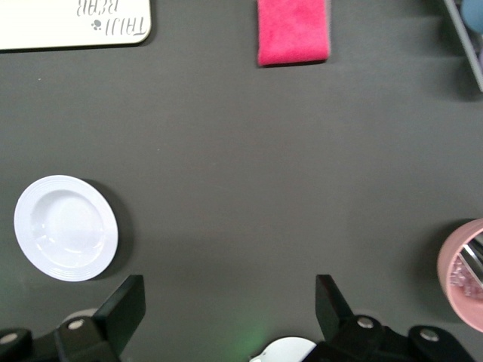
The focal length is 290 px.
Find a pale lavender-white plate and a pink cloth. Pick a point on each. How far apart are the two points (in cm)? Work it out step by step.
Pale lavender-white plate: at (66, 228), depth ≈ 60.4 cm
Pink cloth: at (294, 30), depth ≈ 48.3 cm
Gap across the image ≈ 57.3 cm
Depth gap = 60.4 - 48.3 = 12.1 cm
Total distance = sqrt(gap across the image^2 + depth gap^2) = sqrt(57.3^2 + 12.1^2) = 58.6 cm
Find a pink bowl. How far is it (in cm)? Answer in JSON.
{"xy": [464, 275], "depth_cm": 49.3}
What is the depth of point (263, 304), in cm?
58.7
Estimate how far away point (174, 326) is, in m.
0.62
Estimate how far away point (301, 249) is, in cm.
56.1
